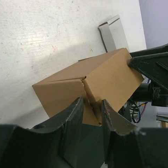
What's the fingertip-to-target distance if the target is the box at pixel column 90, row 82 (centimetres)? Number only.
2.2
